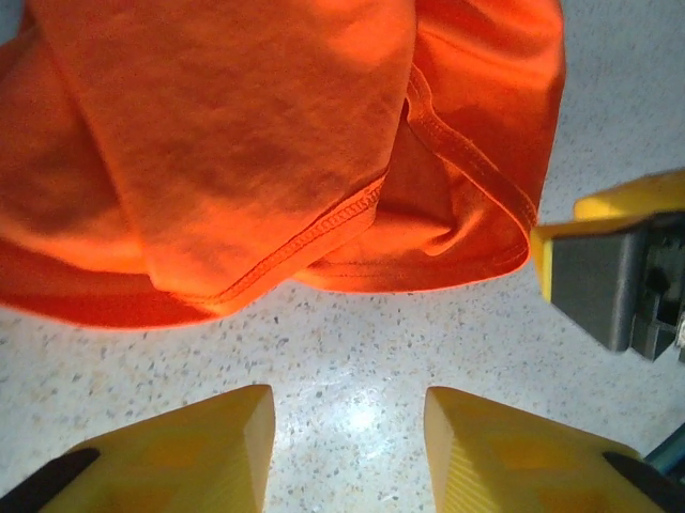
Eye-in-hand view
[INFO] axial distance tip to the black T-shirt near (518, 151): black T-shirt not found
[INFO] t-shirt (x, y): (269, 150)
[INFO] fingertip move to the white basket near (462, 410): no white basket in view
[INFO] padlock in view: no
